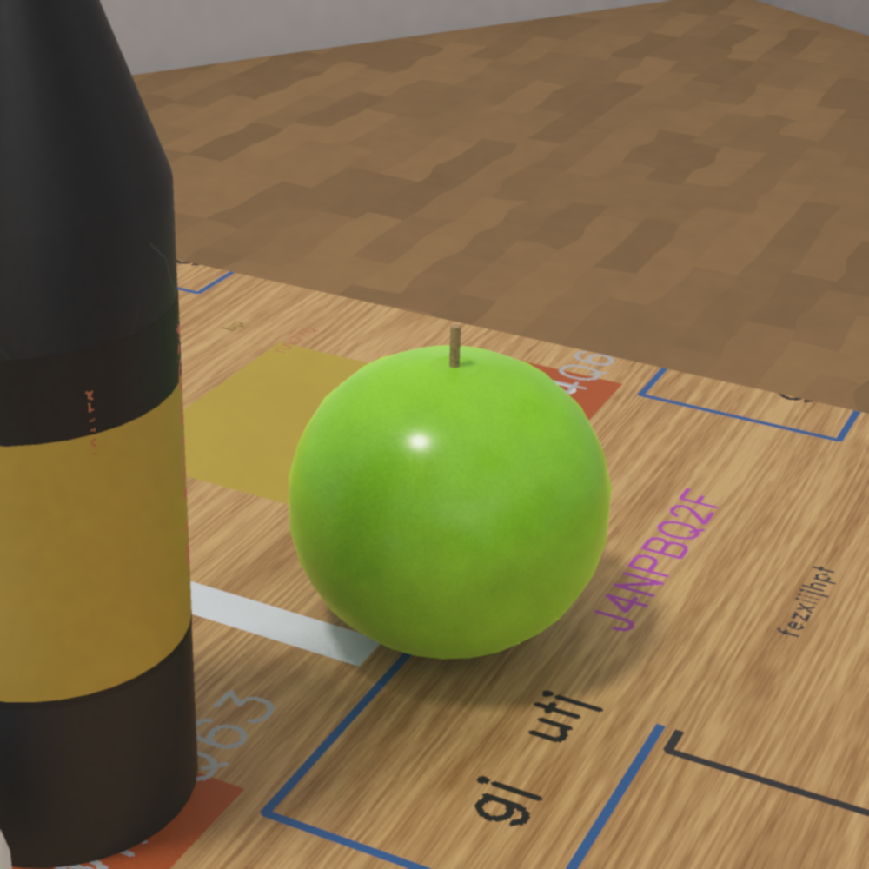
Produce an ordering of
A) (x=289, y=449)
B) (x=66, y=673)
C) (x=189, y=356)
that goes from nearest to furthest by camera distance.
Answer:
(x=66, y=673)
(x=289, y=449)
(x=189, y=356)

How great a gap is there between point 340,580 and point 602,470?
67 mm

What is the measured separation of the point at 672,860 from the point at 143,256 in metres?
0.167

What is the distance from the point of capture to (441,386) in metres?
0.398

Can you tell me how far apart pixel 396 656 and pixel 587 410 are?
0.151 m

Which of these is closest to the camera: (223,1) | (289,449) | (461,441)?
(461,441)

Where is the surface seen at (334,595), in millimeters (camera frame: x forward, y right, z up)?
(405, -23, -38)

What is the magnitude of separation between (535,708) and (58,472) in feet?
0.472

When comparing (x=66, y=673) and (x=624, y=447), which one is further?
(x=624, y=447)

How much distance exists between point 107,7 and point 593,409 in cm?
259.7

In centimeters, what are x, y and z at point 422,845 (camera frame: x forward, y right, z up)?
(36.5, -0.2, -8.7)

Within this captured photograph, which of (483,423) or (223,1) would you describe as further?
(223,1)

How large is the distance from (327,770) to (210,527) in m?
0.111

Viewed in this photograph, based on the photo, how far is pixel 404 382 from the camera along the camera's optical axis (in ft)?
1.316

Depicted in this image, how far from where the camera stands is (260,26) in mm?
3147

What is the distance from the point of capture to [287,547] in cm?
47.1

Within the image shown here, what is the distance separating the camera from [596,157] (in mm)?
2709

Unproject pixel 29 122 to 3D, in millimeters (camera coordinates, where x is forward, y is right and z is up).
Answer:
(291, -68, 52)

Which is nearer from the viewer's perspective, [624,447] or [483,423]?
[483,423]

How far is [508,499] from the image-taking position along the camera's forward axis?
1.268ft

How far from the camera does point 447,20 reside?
3368 mm

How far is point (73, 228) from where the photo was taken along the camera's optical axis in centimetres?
29.7

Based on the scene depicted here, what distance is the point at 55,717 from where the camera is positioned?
33.9cm
